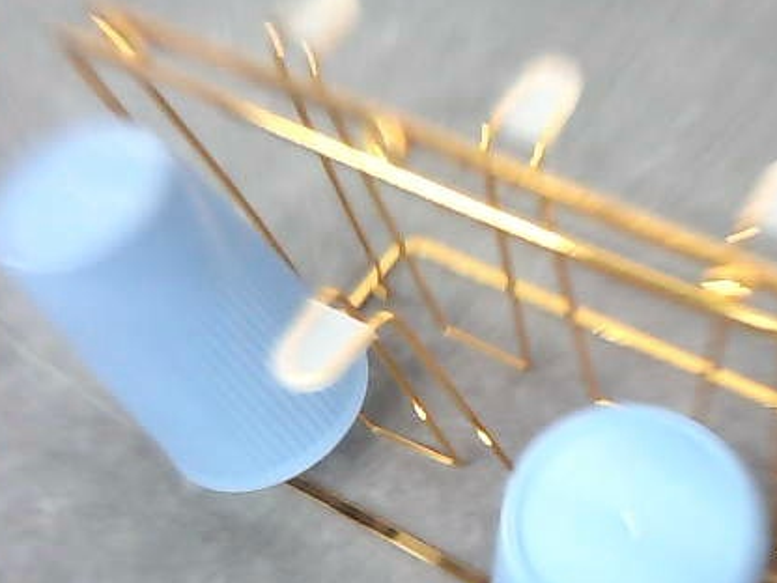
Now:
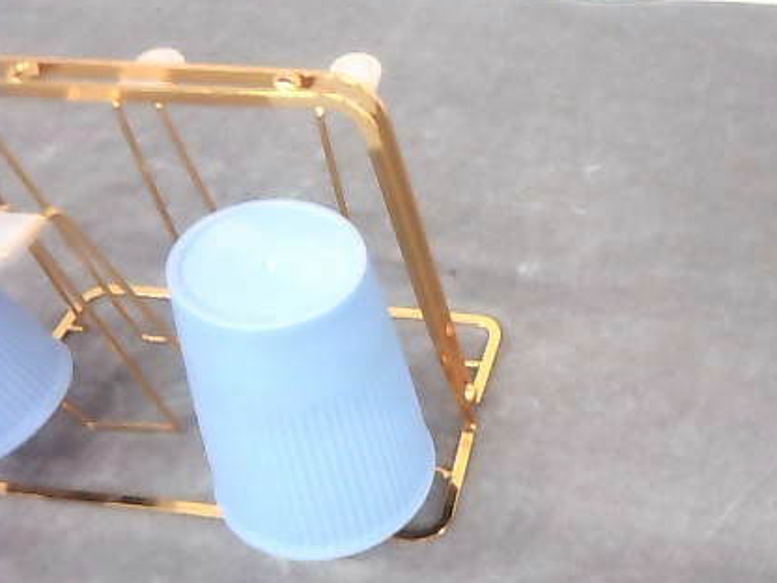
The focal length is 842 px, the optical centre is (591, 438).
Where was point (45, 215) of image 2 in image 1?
[375, 320]
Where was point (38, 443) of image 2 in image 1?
hidden
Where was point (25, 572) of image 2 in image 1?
[283, 581]
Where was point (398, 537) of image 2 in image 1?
out of view
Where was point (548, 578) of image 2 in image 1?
out of view
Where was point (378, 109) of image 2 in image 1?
out of view
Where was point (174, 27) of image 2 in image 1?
out of view
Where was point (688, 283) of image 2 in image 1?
out of view
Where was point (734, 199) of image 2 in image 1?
out of view
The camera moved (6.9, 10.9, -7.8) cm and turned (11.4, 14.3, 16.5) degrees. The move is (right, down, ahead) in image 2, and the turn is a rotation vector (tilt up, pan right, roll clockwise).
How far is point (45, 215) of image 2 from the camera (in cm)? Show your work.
In image 1: (375, 320)
Lens distortion: small
Corrected for the turn = (375, 320) rotated by (-11.4, -14.3, -16.5) degrees = (130, 589)
Parallax in y = 589 − 215 = 374 px
Pixels from centre = 589 − 438 = 151 px
Depth = (focal length × move down − pixels from centre × move ahead) / parallax = (842 × 10.9 − 151 × (-7.8)) / 374 = (9177.8 − (-1177.8)) / 374 = 10355.6 / 374 = 27.7 cm
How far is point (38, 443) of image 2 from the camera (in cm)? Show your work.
In image 1: hidden, so can't triangulate
Depth ≈ 40.5 cm
